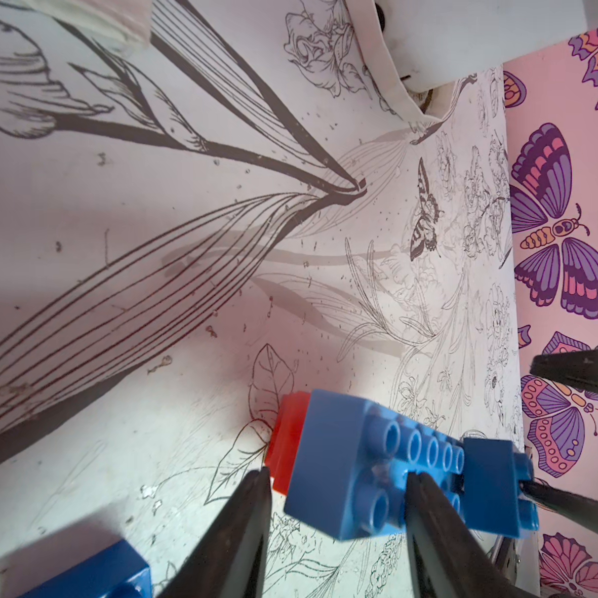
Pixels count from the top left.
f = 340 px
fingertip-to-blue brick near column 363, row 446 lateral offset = right: 0.006 metres
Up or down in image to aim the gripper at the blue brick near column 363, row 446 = up
